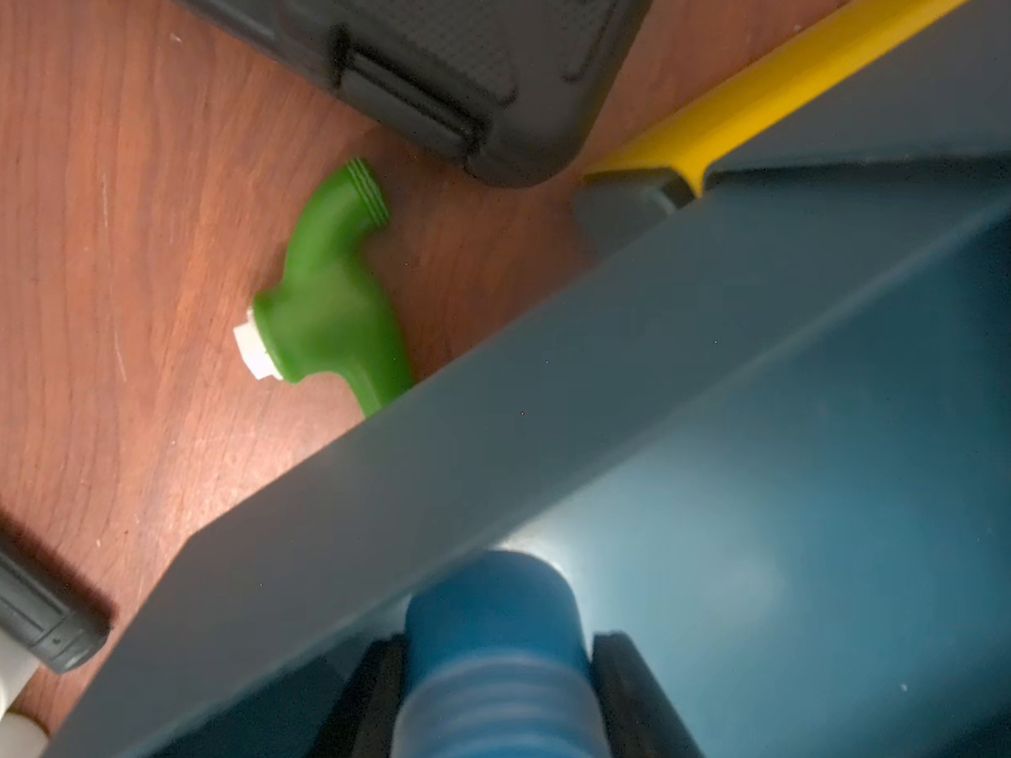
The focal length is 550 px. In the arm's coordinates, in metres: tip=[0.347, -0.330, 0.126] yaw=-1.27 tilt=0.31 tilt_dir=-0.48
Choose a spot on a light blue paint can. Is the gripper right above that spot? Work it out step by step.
Light blue paint can: at (493, 722)
Where the gripper would land: (437, 416)
Error right in the picture ≈ -0.007 m (measured parallel to the ground, though from here the point appears right of the landing spot)
Error up in the picture ≈ 0.016 m (measured parallel to the ground, though from here the point appears below the landing spot)
Picture right, in the arm's axes = (cos(yaw), sin(yaw)) = (cos(-1.27), sin(-1.27)) = (0.296, -0.955)
Picture up, in the arm's axes = (-sin(yaw), cos(yaw)) = (0.955, 0.296)
Move = error right * picture right + error up * picture up = -0.007 * (0.296, -0.955) + 0.016 * (0.955, 0.296) = (0.013, 0.011) m
New position = tip + move = (0.347, -0.330) + (0.013, 0.011) = (0.360, -0.319) m
Length of the move = sqrt(0.013^2 + 0.011^2) = 0.017 m
Lined up (within 0.02 m)? 0.017 < 0.02, so yes
